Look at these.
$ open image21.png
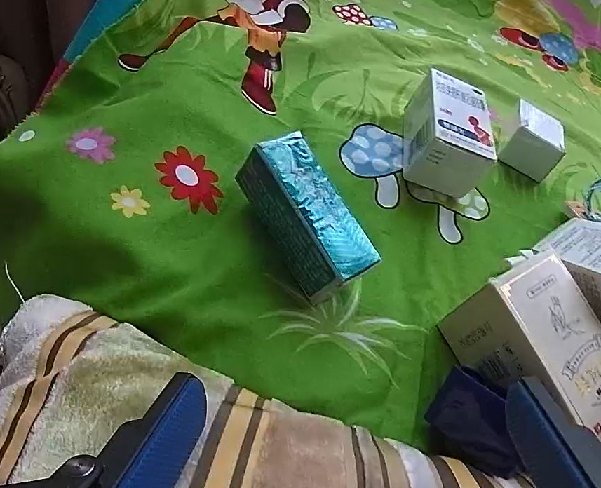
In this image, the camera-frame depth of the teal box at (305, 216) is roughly 17.6 centimetres.
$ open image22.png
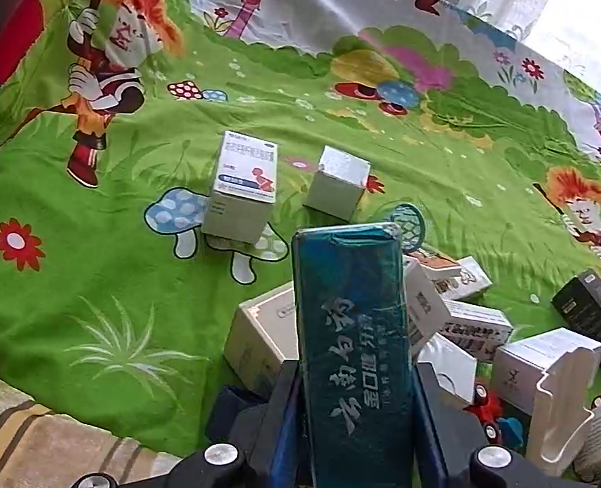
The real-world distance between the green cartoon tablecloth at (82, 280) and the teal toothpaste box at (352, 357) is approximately 19.0 centimetres.
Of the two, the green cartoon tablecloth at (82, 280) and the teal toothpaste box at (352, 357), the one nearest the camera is the teal toothpaste box.
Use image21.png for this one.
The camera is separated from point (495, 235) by 24.7 centimetres.
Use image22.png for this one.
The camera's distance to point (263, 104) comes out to 42.6 centimetres.
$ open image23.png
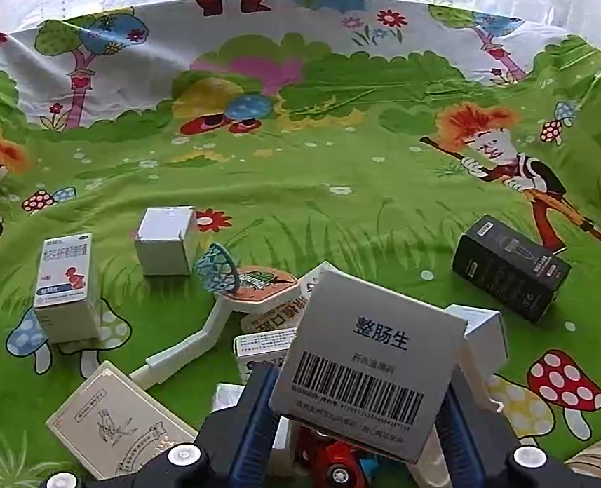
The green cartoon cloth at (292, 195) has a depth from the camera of 40.0 centimetres.
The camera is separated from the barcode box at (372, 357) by 9.8 centimetres.
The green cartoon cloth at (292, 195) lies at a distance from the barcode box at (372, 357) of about 31.1 centimetres.
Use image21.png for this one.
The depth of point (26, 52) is 49.9 centimetres.
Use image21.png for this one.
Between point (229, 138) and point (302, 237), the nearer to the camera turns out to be point (302, 237).
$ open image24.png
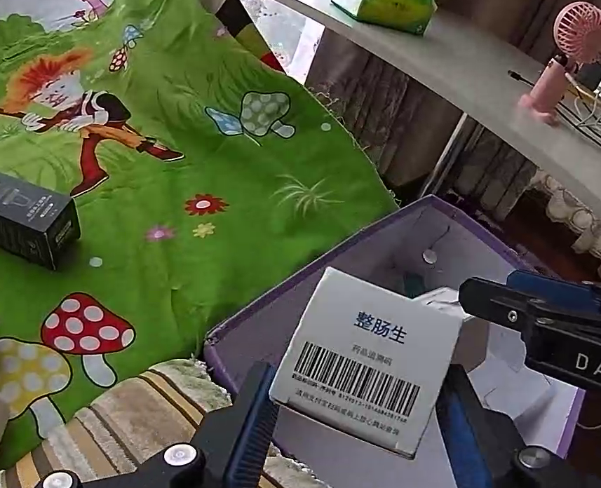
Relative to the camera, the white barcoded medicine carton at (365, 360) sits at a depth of 9.8 centimetres.
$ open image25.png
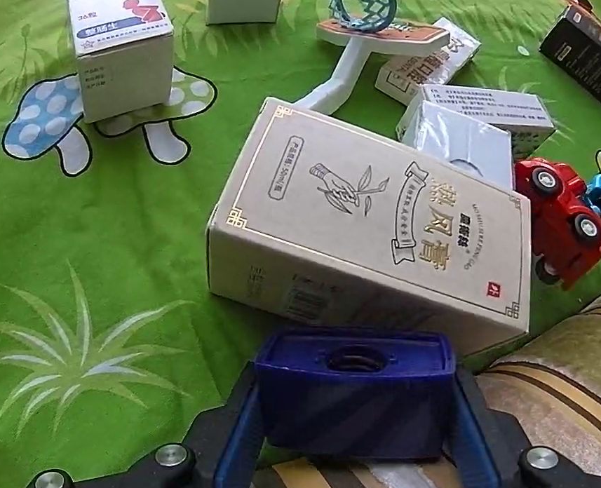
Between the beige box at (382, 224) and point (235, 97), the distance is 11.3 centimetres.
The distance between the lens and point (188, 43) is 20.4 centimetres.
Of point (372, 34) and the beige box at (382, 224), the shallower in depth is the beige box at (382, 224).
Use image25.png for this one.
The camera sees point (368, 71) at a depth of 21.6 centimetres.
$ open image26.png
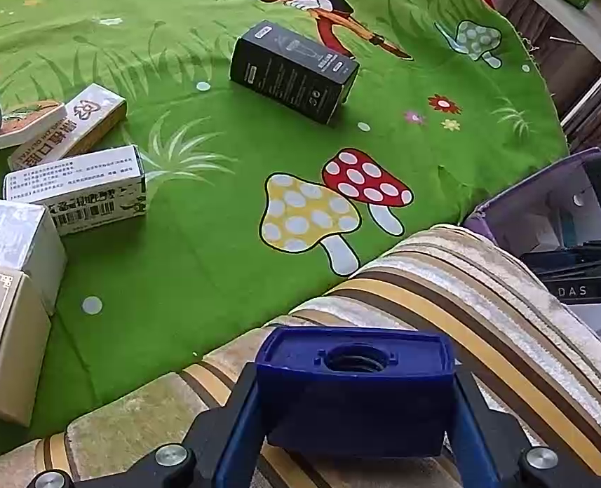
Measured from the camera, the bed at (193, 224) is 23.2 centimetres away.
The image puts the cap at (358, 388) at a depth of 10.0 centimetres.
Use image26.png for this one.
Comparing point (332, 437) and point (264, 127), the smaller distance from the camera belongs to point (332, 437).
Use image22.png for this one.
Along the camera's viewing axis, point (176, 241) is 27.6 centimetres out.
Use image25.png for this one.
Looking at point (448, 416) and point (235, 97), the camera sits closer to point (448, 416).
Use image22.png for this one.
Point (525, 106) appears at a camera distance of 56.2 centimetres.
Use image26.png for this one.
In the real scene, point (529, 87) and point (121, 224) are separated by 44.9 centimetres, point to point.
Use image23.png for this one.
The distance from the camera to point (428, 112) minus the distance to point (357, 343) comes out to 41.1 centimetres.
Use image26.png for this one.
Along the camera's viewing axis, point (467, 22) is 42.7 centimetres out.
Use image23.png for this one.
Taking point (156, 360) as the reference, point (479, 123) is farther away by 24.4 centimetres.
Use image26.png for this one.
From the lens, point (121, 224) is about 22.0 centimetres away.
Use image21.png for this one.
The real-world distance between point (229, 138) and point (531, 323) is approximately 16.9 centimetres.
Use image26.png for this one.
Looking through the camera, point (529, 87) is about 42.9 centimetres away.
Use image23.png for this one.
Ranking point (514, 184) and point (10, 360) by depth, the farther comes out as point (514, 184).
